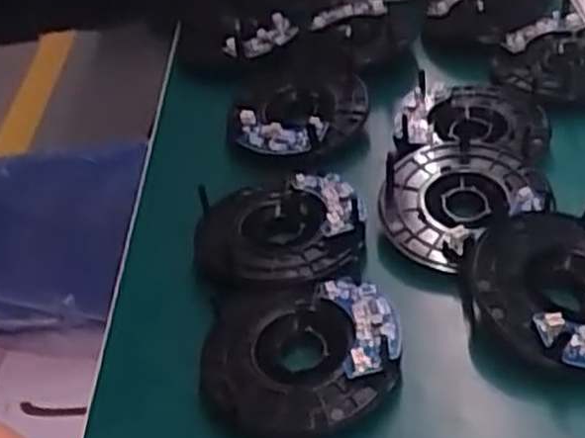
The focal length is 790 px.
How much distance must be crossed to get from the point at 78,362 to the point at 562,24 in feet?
2.423

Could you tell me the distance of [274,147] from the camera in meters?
0.539

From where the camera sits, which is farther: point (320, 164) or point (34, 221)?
point (34, 221)

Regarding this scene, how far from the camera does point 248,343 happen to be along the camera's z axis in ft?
1.348

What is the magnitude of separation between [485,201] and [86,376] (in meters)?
0.727

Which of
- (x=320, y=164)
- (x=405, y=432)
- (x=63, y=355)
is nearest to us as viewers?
(x=405, y=432)

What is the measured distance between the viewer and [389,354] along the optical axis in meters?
0.385

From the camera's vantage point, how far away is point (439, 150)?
0.506 metres

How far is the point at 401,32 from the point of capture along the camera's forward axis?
0.624 m

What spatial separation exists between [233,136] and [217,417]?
225 millimetres

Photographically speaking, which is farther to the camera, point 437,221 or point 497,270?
point 437,221

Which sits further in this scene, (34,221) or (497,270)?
(34,221)

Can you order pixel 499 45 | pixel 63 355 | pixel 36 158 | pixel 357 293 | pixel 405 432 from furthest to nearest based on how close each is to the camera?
pixel 63 355
pixel 36 158
pixel 499 45
pixel 357 293
pixel 405 432

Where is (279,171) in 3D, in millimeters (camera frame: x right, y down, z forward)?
(-8, -32, 527)

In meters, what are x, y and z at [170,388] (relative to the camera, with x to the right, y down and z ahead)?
(-0.063, 0.088, 0.413)

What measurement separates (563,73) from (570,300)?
0.722 ft

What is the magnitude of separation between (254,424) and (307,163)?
19.7cm

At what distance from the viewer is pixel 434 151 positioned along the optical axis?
0.502 meters

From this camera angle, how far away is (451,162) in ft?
1.620

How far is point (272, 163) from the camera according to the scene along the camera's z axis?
0.532 metres

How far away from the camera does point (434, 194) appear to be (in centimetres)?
47.6

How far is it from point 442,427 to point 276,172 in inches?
8.45

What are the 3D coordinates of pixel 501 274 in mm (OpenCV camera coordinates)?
(109, 29, 408)
